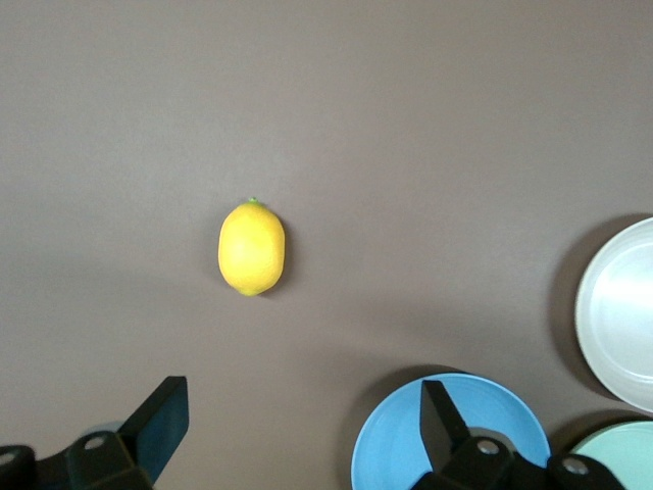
* **the lemon seen at 252,237 along-axis offset from the fingertips:** 19 cm
* **claw alignment to the lemon seen at 252,237:** left: 6 cm, up: 6 cm
* **the plate seen at 615,291 observed depth:** 40 cm
* **the plate seen at 615,291 sideways correction:** right: 30 cm
